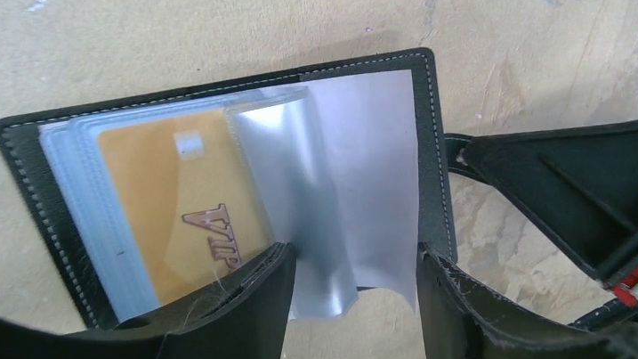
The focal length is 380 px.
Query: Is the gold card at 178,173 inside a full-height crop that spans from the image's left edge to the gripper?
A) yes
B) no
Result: A
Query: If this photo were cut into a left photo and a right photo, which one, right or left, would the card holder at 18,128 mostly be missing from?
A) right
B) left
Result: A
